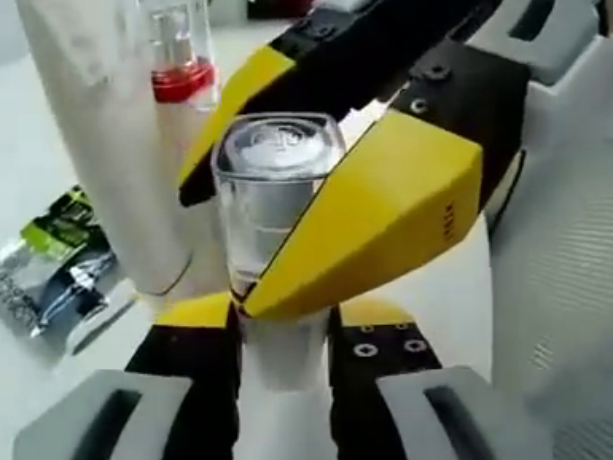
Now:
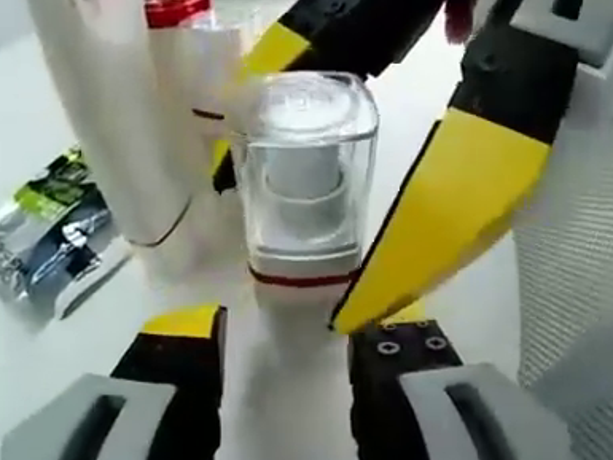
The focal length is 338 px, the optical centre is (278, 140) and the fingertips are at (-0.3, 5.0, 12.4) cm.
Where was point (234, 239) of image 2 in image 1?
[224, 275]
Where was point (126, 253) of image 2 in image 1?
[132, 296]
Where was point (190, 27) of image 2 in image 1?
[194, 101]
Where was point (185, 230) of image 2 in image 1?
[187, 282]
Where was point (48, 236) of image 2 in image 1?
[57, 277]
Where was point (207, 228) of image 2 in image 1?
[206, 277]
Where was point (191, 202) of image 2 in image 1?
[192, 259]
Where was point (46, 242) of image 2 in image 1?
[55, 283]
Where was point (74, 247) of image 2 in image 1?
[82, 289]
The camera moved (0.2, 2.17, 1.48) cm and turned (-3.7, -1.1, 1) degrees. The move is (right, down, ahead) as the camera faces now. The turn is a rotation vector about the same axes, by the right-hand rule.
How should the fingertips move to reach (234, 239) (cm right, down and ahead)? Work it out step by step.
Same point in image 1: (224, 275)
Lens distortion: too large to triangulate
Depth by eye ≈ 18.9 cm
Right of the camera ≈ -2.5 cm
Down from the camera ≈ 5.8 cm
From the fingertips = (right, down, depth) − fingertips = (-2.5, 5.8, 18.9) − (-0.3, 5.0, 12.4) = (-2.2, 0.8, 6.5) cm
Would the fingertips close on that exact spot? no
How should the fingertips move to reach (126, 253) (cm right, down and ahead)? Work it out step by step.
Same point in image 1: (132, 296)
Lens distortion: too large to triangulate
Depth by eye ≈ 17.7 cm
Right of the camera ≈ -9.0 cm
Down from the camera ≈ 6.7 cm
From the fingertips = (right, down, depth) − fingertips = (-9.0, 6.7, 17.7) − (-0.3, 5.0, 12.4) = (-8.7, 1.7, 5.3) cm
Would the fingertips close on that exact spot? no
